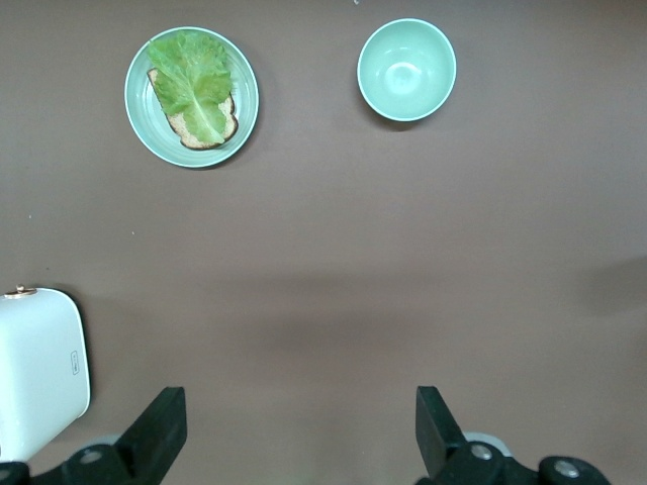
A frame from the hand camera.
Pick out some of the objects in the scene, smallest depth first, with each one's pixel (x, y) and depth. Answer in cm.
1. green lettuce leaf: [193, 78], 55.9 cm
2. white toaster: [44, 386], 56.4 cm
3. mint green bowl: [406, 69], 57.3 cm
4. bread slice: [177, 122], 58.3 cm
5. light green plate: [146, 115], 59.2 cm

